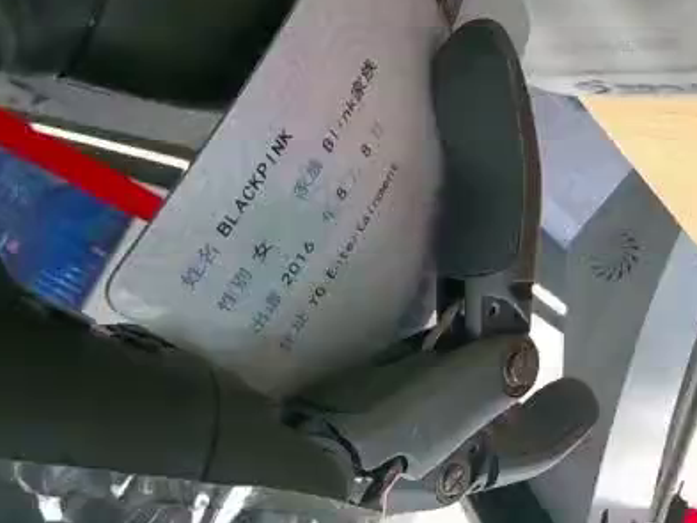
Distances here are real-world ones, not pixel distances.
The spot at 477,68 and the spot at 559,128 sit about 210.6 centimetres from each other.
The distance separating the spot at 689,408 and the spot at 635,442 is roughly 29.9 centimetres.
The z-distance from the camera to the spot at 658,502 is 135.0 centimetres.
The distance separating the spot at 658,307 and the spot at 658,502 is roughly 39.7 centimetres.
The image puts the spot at 635,442 at a depth of 119.7 centimetres.
The distance between the lens and the spot at 477,68 is 11.8 centimetres.
When the spot at 559,128 and the spot at 658,307 are compared by camera distance, the farther is the spot at 559,128.
Comparing the spot at 689,408 and the spot at 669,243, the smaller distance from the camera belongs to the spot at 669,243.
